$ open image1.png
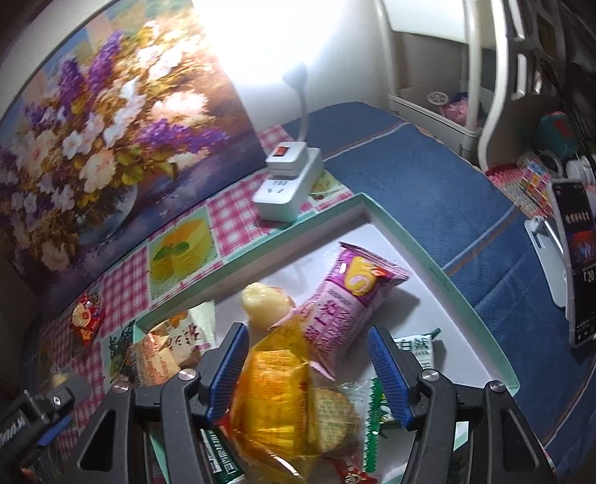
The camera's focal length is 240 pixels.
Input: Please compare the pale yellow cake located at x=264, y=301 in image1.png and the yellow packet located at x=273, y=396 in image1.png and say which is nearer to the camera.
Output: yellow packet
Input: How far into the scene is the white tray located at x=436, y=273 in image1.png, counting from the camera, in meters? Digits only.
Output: 0.174
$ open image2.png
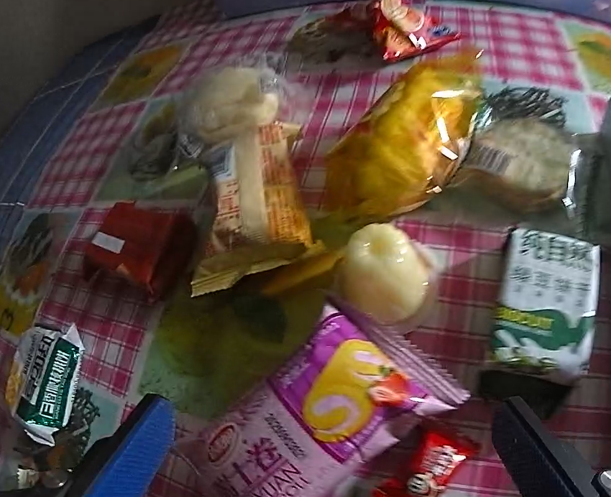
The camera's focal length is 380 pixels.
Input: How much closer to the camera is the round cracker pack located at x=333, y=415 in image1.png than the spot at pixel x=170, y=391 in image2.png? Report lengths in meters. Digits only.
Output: 0.059
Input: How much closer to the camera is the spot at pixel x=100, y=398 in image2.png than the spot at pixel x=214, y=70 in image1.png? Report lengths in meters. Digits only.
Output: 0.079
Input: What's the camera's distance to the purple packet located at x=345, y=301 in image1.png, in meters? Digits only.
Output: 0.167
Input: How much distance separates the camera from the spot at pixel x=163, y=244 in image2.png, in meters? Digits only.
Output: 0.196
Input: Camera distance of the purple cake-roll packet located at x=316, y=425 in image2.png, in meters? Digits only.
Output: 0.115
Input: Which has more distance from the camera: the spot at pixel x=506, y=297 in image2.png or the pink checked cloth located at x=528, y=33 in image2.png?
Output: pink checked cloth located at x=528, y=33 in image2.png
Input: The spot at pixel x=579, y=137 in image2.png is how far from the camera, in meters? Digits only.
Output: 0.183
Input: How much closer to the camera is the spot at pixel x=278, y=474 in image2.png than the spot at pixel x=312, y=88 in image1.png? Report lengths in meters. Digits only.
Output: 0.315
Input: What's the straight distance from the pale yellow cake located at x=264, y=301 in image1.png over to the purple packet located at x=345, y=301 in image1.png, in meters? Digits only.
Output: 0.066
